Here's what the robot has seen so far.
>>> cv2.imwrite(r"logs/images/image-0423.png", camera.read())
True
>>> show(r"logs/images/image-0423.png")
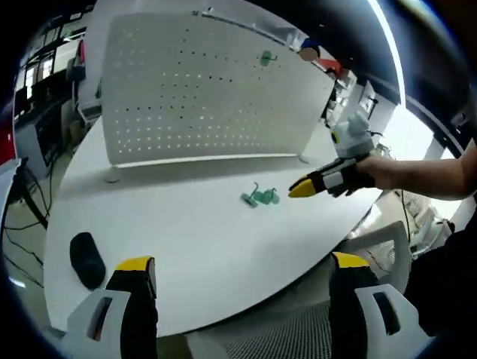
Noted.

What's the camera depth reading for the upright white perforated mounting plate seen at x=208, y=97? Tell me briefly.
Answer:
Around 33.3 cm.
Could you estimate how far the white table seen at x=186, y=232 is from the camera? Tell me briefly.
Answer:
Around 26.7 cm.
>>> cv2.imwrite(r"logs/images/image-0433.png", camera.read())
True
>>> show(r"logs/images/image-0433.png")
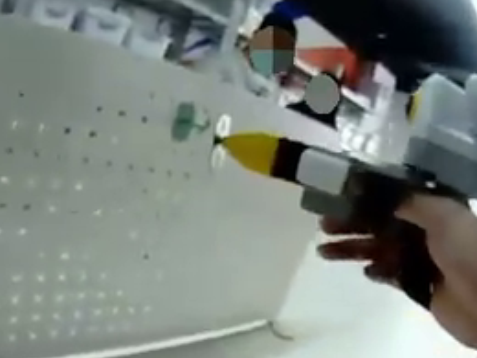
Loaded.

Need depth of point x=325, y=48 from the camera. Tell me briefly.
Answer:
Depth: 443.7 cm.
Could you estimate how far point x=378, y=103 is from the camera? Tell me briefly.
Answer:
I'd estimate 499.0 cm.
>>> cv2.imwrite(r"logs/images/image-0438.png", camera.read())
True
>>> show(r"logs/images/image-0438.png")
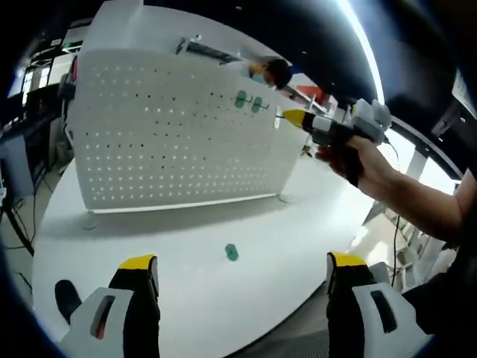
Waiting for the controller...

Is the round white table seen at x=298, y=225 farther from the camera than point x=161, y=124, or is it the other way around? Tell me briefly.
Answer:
I'd go with the round white table seen at x=298, y=225.
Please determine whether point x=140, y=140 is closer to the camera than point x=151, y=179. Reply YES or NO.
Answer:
YES
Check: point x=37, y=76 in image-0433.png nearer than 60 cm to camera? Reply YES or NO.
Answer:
YES
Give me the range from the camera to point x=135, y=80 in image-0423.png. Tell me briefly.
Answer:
That's 22.6 cm.
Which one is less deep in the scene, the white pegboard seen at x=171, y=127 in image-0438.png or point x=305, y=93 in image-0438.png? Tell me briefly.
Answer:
The closer one is the white pegboard seen at x=171, y=127 in image-0438.png.
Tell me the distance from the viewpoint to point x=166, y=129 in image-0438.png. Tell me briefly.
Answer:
Depth: 28.8 cm.
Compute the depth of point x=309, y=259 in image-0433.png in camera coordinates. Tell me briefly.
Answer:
The camera is 118.6 cm from point x=309, y=259 in image-0433.png.
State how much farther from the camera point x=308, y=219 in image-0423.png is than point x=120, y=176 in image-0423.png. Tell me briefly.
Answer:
Around 6.2 cm, I think.
